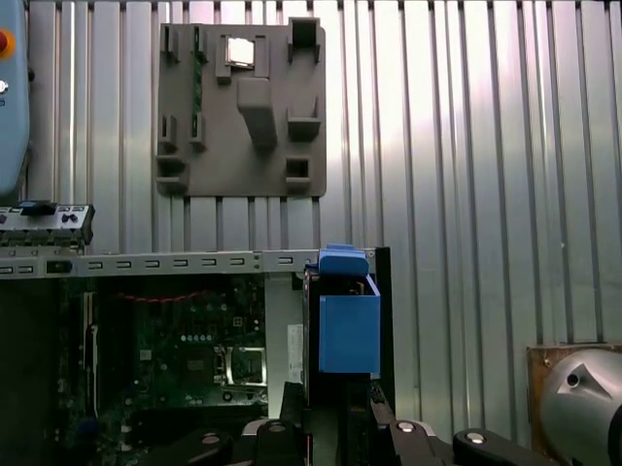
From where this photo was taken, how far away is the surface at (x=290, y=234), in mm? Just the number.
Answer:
473
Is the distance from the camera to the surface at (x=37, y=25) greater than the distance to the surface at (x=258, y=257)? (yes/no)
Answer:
Yes
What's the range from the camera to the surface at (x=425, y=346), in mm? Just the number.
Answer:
473
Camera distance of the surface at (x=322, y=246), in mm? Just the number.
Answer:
474
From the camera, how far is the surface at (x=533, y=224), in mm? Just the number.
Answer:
485
